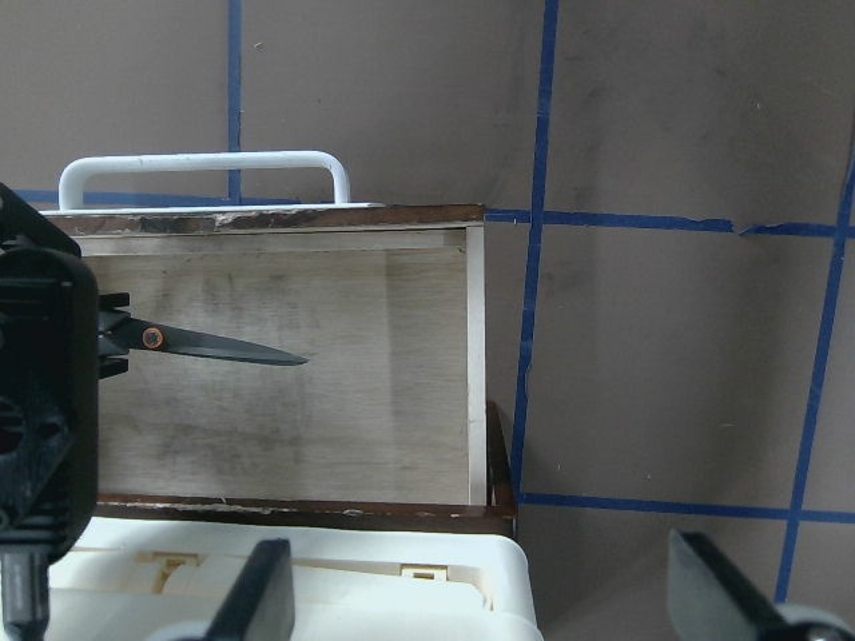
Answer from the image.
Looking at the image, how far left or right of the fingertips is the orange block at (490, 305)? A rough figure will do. I can't spot any orange block.
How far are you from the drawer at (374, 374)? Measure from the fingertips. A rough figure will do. 24cm
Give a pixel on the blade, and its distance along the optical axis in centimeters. (214, 346), 32cm
